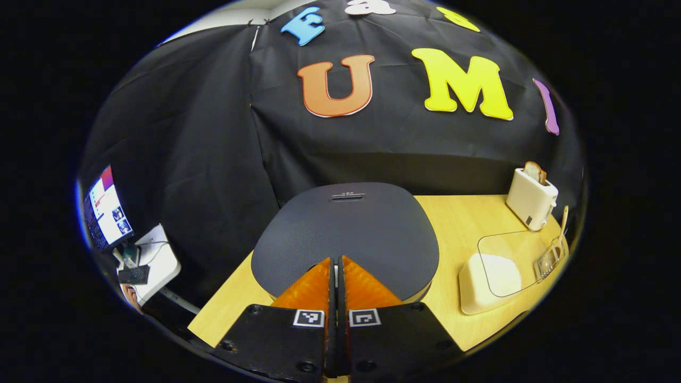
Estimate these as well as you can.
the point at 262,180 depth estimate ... 770 mm.
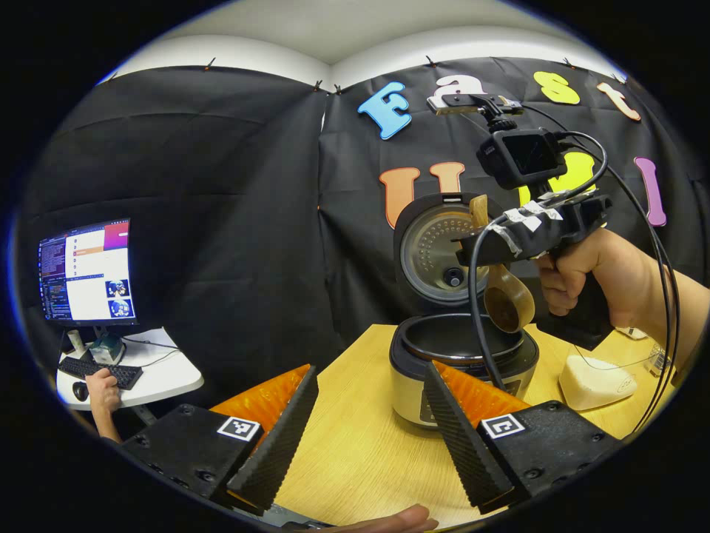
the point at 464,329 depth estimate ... 384 mm.
